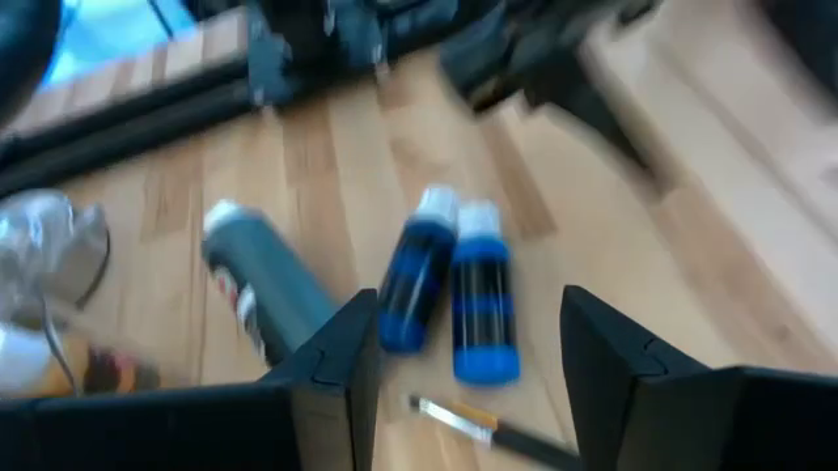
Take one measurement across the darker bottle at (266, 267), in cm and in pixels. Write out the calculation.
Actual size ≈ 4.3 cm
Opposite edges: (231, 297), (291, 247)
Size in the image = √((291 − 231)² + (297 − 247)²) = 78 px
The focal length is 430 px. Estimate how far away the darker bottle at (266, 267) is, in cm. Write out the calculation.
Distance from the camera = focal length × actual size / size in the image = 430 × 4.3 / 78 = 23.7 cm
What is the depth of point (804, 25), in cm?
16.1
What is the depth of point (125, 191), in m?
0.378
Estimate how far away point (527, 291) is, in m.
0.249
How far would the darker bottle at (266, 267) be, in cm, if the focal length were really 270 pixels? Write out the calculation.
Distance from the camera = focal length × actual size / size in the image = 270 × 4.3 / 78 = 14.9 cm
